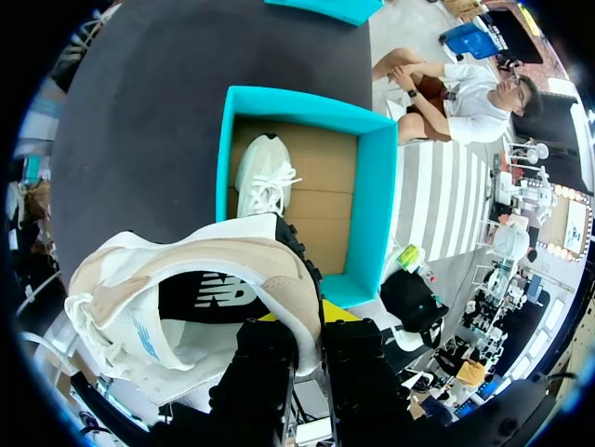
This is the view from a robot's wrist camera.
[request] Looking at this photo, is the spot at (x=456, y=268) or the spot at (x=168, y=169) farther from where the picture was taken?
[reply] The spot at (x=456, y=268).
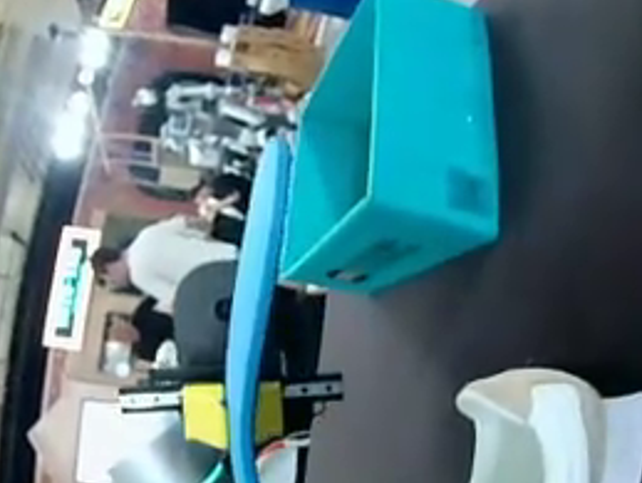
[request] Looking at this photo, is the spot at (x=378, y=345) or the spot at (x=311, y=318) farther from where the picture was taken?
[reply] The spot at (x=311, y=318).
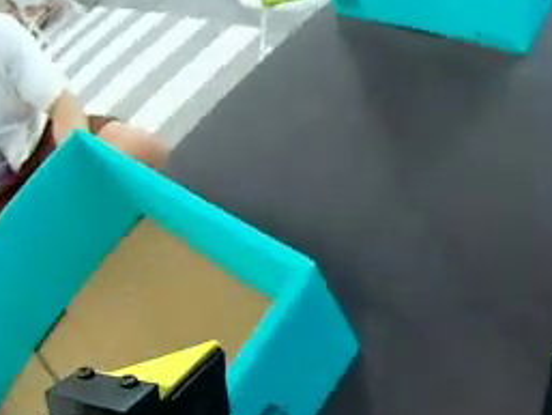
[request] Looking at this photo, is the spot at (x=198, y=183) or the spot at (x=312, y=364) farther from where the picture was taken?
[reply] The spot at (x=198, y=183).
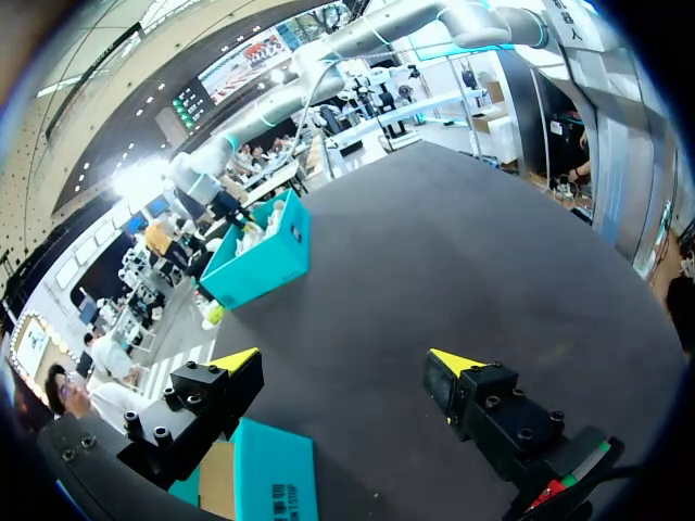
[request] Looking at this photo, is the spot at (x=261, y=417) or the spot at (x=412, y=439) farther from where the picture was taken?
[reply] The spot at (x=261, y=417).
